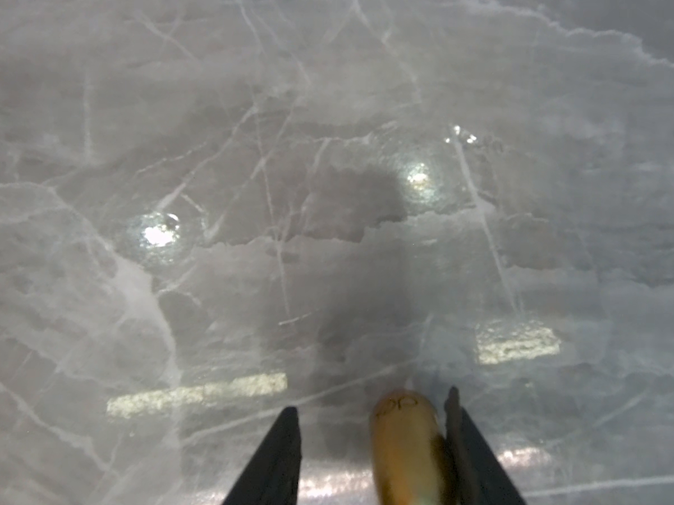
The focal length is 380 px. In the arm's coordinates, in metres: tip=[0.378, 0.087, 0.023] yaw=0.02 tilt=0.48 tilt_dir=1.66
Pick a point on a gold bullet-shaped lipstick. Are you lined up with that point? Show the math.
Gold bullet-shaped lipstick: at (413, 468)
Where the gripper would land: (376, 427)
Error right in the image ≈ 0.008 m
Error up in the image ≈ -0.001 m
Image right, in the arm's axes = (cos(yaw), sin(yaw)) = (cos(0.02), sin(0.02)) = (1.000, 0.020)
Image up, in the arm's axes = (-sin(yaw), cos(yaw)) = (-0.020, 1.000)
Move = error right × image right + error up × image up = 0.008 × (1.000, 0.020) + (-0.001) × (-0.020, 1.000) = (0.008, -0.001) m
New position = tip + move = (0.378, 0.087) + (0.008, -0.001) = (0.386, 0.086) m
Distance to move = √(0.008² + (-0.001)²) = 0.008 m
Lined up (within 0.02 m)? 0.008 < 0.02, so yes
